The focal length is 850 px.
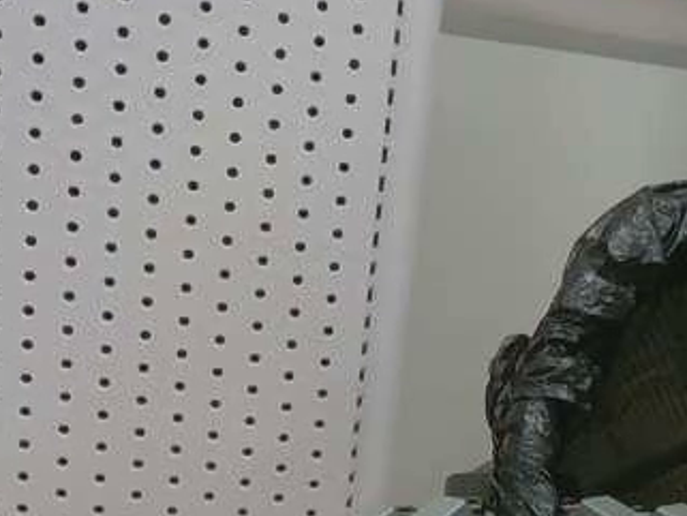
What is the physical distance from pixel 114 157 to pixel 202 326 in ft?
0.285

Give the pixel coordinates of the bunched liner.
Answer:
(533, 390)

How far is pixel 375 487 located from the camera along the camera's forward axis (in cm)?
44.4

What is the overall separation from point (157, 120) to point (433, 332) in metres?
0.624

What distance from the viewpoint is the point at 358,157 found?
1.347 feet

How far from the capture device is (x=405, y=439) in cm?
98.1

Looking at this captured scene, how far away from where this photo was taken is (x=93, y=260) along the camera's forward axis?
0.407m

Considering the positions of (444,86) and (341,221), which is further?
(444,86)

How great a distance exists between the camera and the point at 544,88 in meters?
0.941

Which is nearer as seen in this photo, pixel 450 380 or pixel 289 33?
pixel 289 33

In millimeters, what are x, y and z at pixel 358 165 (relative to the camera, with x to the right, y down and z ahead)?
(8, -44, 411)

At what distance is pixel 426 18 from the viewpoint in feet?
1.359

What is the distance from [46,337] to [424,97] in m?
0.212

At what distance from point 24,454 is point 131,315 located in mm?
83

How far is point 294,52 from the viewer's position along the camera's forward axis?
1.313 ft

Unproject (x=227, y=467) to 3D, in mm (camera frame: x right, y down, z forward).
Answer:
(-56, 104, 426)

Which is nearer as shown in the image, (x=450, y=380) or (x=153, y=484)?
(x=153, y=484)

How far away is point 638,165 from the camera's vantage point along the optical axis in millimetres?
961
